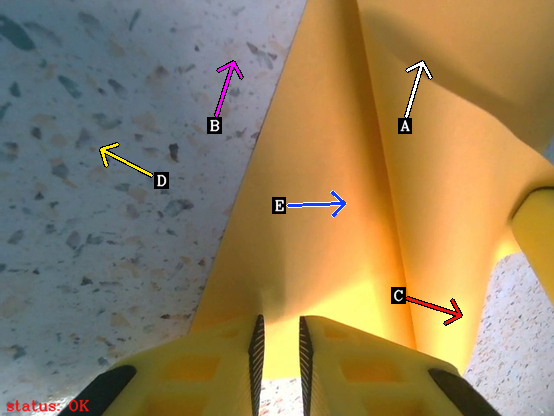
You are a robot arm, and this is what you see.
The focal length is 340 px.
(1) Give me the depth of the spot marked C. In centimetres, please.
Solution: 11.4
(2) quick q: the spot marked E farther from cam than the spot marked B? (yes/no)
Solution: yes
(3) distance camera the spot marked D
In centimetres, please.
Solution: 6.2
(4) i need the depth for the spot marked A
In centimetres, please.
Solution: 8.0
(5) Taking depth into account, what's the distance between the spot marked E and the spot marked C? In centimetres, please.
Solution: 6.3
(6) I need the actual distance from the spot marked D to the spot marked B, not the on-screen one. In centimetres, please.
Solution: 3.0
